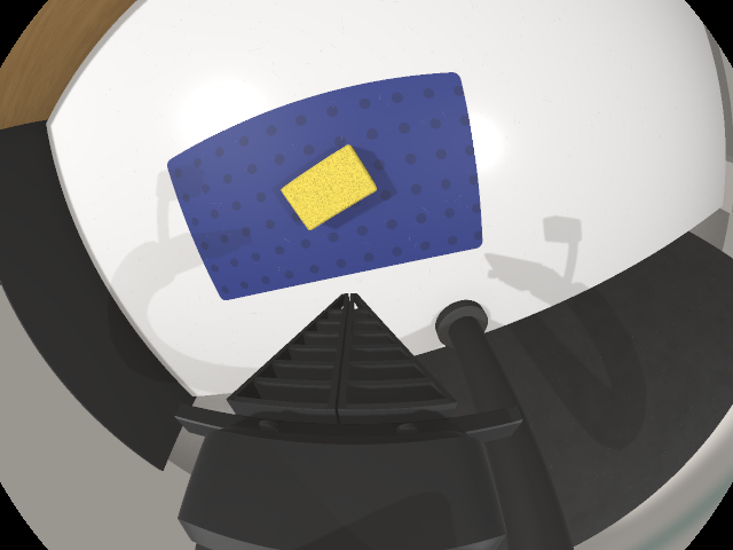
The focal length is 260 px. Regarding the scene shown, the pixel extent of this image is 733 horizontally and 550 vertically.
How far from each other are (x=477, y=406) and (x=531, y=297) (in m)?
0.24

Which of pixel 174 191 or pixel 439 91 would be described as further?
pixel 174 191

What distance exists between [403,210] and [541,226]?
22.5 centimetres

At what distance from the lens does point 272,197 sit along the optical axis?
1.059ft

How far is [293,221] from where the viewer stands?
339 millimetres

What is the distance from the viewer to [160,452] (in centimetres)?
37.0

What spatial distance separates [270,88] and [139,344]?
608mm

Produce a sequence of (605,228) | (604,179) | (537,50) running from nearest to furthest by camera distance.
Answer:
(537,50)
(604,179)
(605,228)

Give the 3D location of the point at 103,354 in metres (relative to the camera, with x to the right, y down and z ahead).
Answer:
(-0.556, 0.168, 0.334)

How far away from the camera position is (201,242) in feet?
1.14

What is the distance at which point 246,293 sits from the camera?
392 millimetres

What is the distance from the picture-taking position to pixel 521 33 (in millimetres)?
206

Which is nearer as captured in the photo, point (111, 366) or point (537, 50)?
point (537, 50)

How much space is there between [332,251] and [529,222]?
0.30m

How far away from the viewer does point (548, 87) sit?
0.24 m

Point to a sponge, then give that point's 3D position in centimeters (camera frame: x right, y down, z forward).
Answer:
(329,187), at (-4.2, -9.8, 28.0)

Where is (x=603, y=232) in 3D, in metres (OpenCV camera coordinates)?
(0.441, -0.080, 0.343)

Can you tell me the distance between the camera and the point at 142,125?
25.3 cm
